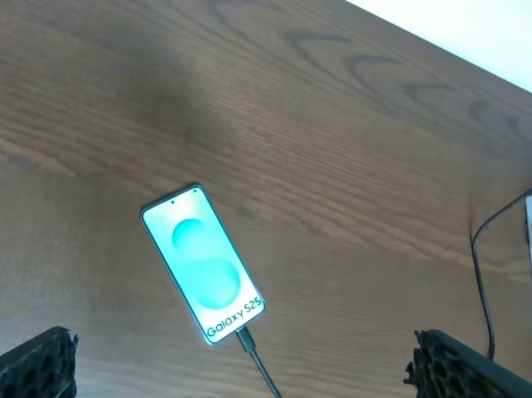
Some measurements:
Question: Is the phone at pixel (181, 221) leftwards compared to the claw?
Answer: yes

Question: Approach-axis distance from fingertips to the phone, please. Give it in cm.
Answer: 27.0 cm

